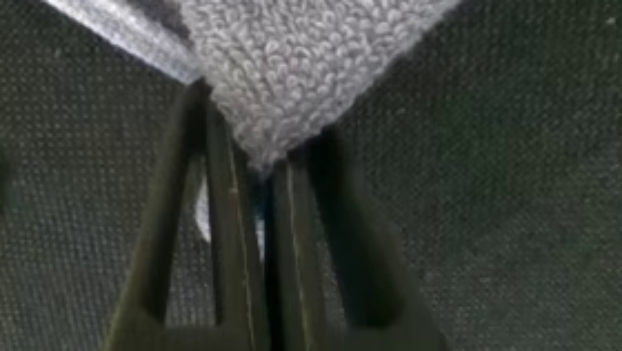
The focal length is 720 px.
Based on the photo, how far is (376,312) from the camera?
95mm

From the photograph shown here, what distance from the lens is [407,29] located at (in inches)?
5.06

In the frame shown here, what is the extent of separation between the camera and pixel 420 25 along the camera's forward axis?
12.9 cm

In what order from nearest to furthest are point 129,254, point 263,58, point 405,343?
1. point 405,343
2. point 263,58
3. point 129,254

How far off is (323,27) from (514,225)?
54mm

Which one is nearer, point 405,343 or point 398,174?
point 405,343

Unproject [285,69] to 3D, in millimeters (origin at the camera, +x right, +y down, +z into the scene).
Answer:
(-5, -17, 120)

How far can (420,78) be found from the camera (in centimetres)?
13.2

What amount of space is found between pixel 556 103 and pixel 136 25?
0.246 ft

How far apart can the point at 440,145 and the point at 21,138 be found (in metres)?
0.08

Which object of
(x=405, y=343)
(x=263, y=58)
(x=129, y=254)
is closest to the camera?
(x=405, y=343)

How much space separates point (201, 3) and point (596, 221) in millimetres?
84

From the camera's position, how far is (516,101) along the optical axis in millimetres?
135

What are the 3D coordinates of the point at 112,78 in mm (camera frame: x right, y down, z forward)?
(-36, -17, 125)

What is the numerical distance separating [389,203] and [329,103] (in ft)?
0.09

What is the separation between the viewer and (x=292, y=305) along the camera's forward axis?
93 mm

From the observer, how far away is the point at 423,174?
13.9 cm

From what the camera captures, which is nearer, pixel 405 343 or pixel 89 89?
pixel 405 343

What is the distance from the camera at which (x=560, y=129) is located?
5.43 inches

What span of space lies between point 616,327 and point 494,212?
0.04 m

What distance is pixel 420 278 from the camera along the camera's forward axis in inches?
5.84

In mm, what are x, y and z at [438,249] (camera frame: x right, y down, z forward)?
(24, 14, 146)
